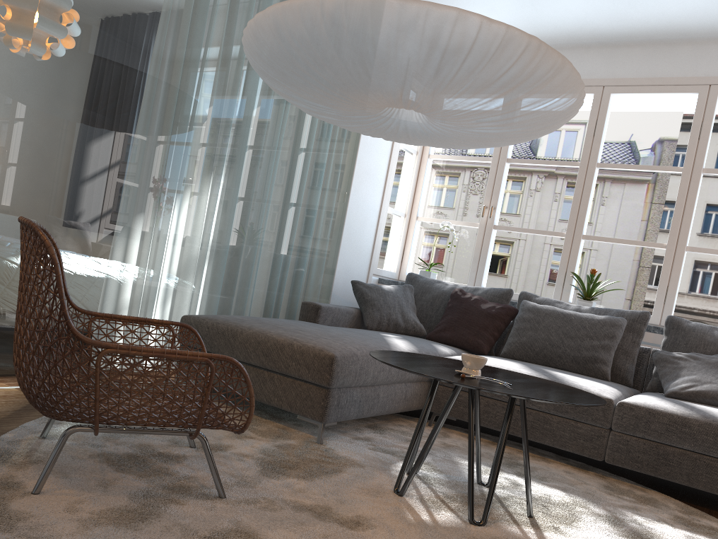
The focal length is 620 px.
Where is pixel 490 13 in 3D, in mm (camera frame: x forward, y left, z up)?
(4594, -932, 1815)

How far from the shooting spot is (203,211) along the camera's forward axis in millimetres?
3439

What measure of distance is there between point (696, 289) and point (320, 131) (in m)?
56.7

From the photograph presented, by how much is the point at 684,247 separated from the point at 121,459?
12.5 feet

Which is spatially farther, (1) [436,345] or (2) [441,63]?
(1) [436,345]

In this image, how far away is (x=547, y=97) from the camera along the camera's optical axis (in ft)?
7.88

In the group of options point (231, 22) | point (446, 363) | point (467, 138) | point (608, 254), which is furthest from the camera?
point (608, 254)

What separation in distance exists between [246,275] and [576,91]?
2144 millimetres

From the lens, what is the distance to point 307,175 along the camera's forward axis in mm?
4149

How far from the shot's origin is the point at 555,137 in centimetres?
6113

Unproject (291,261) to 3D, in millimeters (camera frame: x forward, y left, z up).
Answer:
(4128, 444, 52)

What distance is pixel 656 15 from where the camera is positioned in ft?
13.7

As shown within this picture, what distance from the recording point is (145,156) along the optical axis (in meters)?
3.08

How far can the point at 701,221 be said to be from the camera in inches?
2107

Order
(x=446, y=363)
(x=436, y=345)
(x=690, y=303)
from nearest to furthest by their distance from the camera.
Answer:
1. (x=446, y=363)
2. (x=436, y=345)
3. (x=690, y=303)

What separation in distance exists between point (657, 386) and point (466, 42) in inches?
94.9

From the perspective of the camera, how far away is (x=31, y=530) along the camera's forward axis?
140 centimetres

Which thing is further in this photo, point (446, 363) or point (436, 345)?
point (436, 345)

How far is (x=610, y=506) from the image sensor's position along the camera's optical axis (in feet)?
8.14

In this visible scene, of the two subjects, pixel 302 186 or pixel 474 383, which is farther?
pixel 302 186

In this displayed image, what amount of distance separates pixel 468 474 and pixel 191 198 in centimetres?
211

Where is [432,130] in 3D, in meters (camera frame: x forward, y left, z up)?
(2.88, -0.33, 0.62)

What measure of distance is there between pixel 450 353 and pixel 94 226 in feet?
6.82
